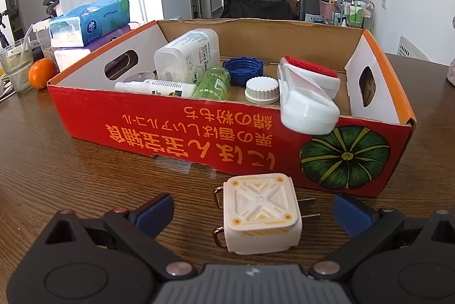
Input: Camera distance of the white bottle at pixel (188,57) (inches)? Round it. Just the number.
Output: 10
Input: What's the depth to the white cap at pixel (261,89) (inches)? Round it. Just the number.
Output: 11
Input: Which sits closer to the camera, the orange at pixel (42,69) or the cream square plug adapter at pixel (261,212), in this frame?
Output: cream square plug adapter
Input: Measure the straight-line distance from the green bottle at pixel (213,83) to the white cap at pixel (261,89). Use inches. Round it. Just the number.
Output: 2
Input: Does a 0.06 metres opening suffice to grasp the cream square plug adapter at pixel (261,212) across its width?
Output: yes
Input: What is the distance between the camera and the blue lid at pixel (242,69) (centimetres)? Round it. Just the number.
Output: 33
